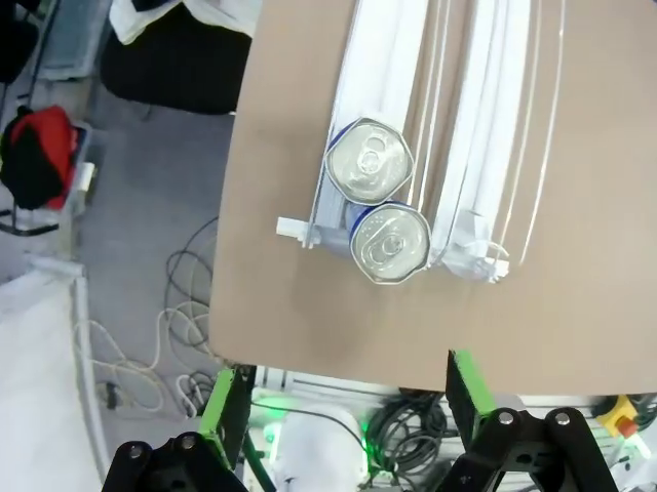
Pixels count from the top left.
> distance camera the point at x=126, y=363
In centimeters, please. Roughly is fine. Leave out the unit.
141
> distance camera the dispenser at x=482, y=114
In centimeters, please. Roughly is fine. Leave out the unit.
33
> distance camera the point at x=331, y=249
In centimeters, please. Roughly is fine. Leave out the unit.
37
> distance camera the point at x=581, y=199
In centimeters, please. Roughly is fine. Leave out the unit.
36
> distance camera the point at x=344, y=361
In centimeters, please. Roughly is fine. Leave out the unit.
40
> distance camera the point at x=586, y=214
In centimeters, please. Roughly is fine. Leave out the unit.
36
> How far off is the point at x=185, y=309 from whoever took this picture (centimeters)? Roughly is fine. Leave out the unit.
135
